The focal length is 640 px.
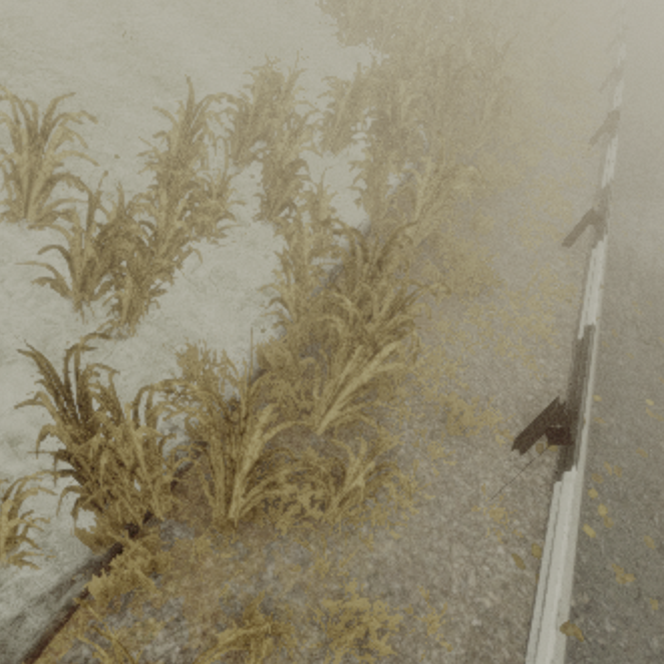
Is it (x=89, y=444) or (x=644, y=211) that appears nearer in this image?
(x=89, y=444)

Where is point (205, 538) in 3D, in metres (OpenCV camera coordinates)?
(-0.98, 1.65, 5.73)

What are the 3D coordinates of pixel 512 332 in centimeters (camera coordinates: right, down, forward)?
(259, -2, 891)

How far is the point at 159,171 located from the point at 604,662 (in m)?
6.85

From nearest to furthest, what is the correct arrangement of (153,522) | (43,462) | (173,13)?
(153,522) < (43,462) < (173,13)

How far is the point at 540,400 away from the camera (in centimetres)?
819

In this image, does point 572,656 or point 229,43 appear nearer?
point 572,656

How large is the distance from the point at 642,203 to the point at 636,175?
55.6 inches

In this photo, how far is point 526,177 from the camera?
12.3m

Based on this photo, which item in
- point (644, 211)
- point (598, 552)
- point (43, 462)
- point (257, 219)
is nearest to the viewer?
point (43, 462)

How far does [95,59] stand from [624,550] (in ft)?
33.4

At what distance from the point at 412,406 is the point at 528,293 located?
345 centimetres

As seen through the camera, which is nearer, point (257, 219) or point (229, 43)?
point (257, 219)

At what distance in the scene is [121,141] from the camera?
9317mm

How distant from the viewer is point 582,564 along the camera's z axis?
6.62m

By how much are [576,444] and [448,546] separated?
1.64 meters

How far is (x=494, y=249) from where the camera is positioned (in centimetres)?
1010

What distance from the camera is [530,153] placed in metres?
12.0

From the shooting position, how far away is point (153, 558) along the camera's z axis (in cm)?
538

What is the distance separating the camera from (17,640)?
17.0 ft

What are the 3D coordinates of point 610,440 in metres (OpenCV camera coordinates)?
(3.57, 1.36, 7.95)

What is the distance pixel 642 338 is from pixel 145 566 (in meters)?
7.85

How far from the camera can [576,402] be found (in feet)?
23.3
